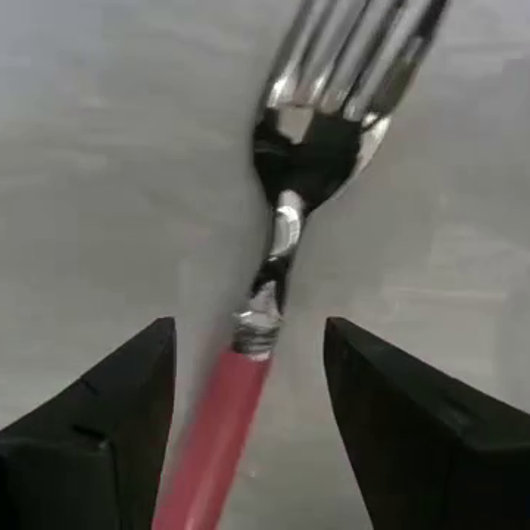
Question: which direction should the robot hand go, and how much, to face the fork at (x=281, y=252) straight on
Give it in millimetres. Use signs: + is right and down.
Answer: [6, -11]

